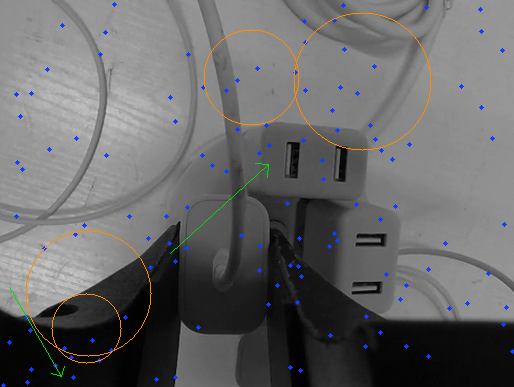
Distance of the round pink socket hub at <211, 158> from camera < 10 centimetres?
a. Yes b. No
b.

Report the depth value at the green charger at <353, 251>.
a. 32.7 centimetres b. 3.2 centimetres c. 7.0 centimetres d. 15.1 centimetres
d.

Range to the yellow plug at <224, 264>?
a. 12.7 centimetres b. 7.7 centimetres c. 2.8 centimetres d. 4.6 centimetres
a.

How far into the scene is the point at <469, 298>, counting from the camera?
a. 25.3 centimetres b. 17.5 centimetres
a.

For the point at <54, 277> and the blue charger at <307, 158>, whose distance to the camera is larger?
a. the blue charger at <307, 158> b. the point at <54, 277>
b.

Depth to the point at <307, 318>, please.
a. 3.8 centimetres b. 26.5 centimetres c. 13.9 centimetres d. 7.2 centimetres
d.

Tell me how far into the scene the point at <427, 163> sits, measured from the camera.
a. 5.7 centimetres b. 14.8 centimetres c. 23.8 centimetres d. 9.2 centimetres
c.

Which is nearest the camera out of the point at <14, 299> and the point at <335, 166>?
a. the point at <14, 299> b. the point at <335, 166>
b.

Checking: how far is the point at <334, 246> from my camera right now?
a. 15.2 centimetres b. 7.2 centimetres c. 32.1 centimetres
a.

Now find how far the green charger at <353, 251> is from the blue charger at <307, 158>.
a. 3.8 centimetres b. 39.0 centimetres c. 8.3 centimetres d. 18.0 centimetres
a.

